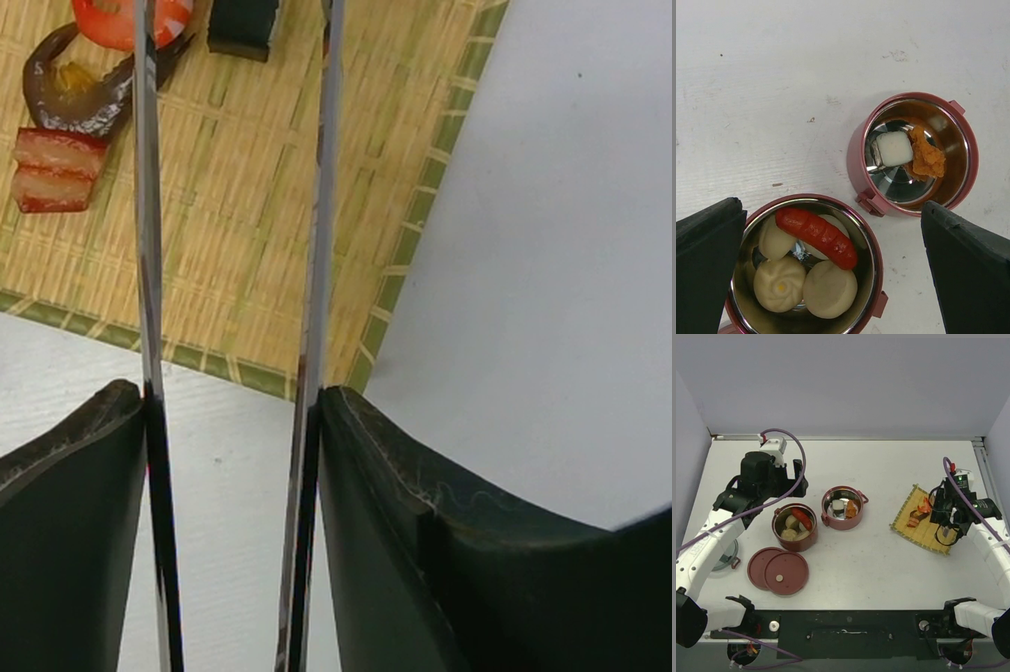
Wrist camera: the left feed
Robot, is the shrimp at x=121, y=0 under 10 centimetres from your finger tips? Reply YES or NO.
NO
